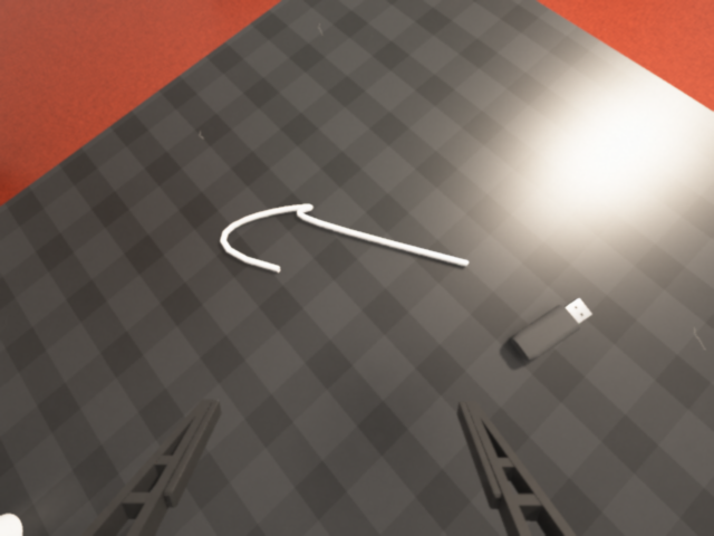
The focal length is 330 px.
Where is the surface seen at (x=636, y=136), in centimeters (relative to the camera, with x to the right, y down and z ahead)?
(20.7, -9.7, 24.2)

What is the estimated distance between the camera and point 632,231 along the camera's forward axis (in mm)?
224

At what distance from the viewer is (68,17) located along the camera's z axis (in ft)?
4.73

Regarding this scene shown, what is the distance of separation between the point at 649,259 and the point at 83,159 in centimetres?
43.5

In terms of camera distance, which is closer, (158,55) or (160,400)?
(160,400)

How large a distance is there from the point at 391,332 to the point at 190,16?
70.09 inches

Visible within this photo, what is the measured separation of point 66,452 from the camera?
211 mm

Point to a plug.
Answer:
[550, 329]

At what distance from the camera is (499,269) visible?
8.79 inches

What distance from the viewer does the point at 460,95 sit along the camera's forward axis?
10.31 inches

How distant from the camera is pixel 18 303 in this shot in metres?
0.24

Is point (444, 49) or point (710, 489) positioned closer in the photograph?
point (710, 489)

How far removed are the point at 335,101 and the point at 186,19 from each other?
1613 millimetres

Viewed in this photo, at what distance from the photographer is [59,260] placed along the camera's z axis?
248 millimetres

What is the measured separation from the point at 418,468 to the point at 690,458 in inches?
6.09

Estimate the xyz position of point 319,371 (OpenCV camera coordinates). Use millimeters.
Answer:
(-24, 68, 214)

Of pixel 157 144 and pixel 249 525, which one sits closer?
pixel 249 525

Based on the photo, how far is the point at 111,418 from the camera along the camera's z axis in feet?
0.71
